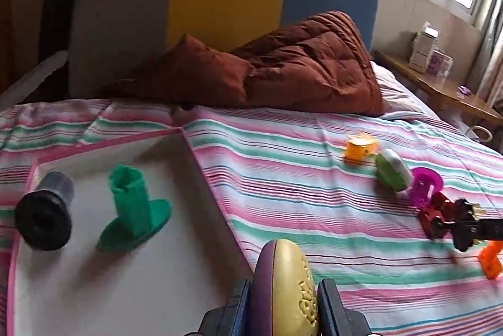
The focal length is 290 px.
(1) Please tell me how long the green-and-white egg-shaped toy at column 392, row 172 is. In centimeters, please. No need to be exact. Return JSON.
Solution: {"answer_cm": 6}
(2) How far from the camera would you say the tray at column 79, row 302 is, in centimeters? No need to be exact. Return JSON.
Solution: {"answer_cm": 17}
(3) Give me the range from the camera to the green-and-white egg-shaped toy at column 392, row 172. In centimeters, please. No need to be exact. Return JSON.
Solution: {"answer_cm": 35}
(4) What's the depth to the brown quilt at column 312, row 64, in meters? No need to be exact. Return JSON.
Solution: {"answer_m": 0.49}
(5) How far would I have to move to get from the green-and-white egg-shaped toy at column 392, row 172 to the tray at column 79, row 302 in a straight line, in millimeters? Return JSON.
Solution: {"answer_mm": 366}
